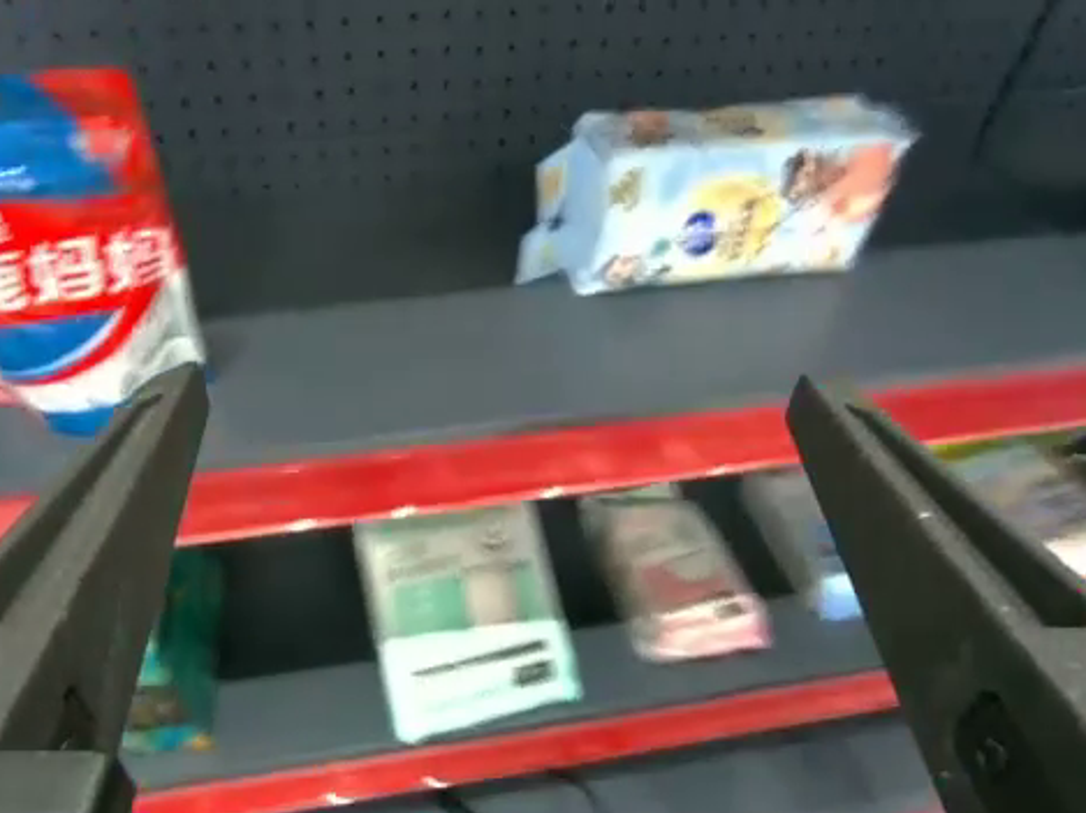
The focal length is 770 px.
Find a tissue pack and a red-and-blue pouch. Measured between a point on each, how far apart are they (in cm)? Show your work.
Tissue pack: at (723, 191), depth ~ 47.9 cm
Red-and-blue pouch: at (10, 244), depth ~ 35.8 cm
Gap in the image plane ~ 38.2 cm
Depth gap = 47.9 - 35.8 = 12.1 cm
Total distance = sqrt(gap in the image plane**2 + depth gap**2) = sqrt(38.2**2 + 12.1**2) = 40.1 cm
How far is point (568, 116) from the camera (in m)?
0.637
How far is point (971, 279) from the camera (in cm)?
52.8
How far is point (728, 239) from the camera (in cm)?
50.3
